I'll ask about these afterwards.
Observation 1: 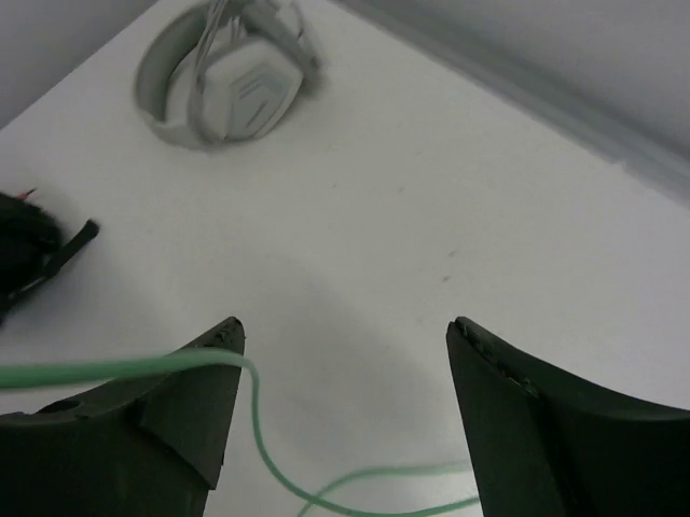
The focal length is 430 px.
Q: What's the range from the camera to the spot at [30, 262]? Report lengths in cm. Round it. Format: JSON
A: {"estimate_cm": 42}
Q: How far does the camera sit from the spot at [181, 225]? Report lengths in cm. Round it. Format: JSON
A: {"estimate_cm": 47}
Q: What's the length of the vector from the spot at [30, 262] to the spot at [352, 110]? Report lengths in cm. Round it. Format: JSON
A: {"estimate_cm": 38}
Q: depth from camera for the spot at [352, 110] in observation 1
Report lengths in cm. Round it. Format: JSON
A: {"estimate_cm": 49}
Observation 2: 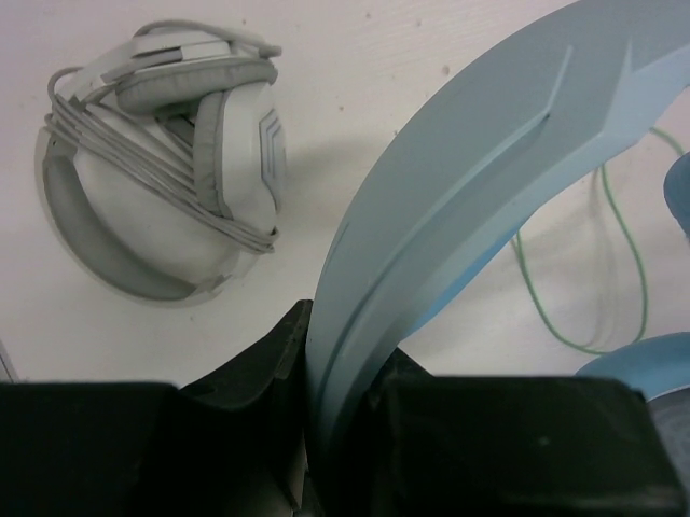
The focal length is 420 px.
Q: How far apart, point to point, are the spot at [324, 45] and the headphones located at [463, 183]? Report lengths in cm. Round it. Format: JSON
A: {"estimate_cm": 34}
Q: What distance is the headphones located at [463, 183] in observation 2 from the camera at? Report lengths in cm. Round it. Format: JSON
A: {"estimate_cm": 7}
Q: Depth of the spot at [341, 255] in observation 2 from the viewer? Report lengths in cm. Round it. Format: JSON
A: {"estimate_cm": 10}
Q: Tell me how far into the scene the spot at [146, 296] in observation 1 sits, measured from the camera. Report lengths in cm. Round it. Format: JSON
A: {"estimate_cm": 44}
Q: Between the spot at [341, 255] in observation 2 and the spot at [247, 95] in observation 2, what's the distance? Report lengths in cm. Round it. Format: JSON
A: {"estimate_cm": 23}
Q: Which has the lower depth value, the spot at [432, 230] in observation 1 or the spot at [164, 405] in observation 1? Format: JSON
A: {"estimate": "spot at [164, 405] in observation 1"}
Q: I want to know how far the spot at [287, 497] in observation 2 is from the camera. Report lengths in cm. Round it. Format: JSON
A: {"estimate_cm": 8}
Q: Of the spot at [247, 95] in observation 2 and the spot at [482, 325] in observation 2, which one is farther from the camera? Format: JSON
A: {"estimate": "spot at [482, 325] in observation 2"}
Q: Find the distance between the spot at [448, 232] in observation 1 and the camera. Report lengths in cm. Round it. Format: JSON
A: {"estimate_cm": 42}
